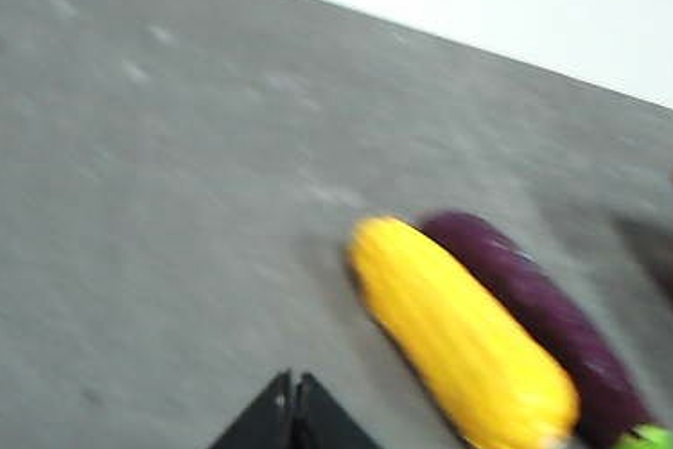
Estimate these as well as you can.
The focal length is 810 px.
(1) Could you tell me how far to the left or right the dark purple eggplant at x=551, y=331 is from the fingers?
Solution: right 11.2 centimetres
(2) Could you tell me how far to the left or right the yellow corn cob at x=460, y=338 is from the fingers?
Solution: right 6.6 centimetres
(3) After a 40 centimetres push forward along its pointing axis, is the end effector still shy of the yellow corn cob at x=460, y=338?
Solution: no
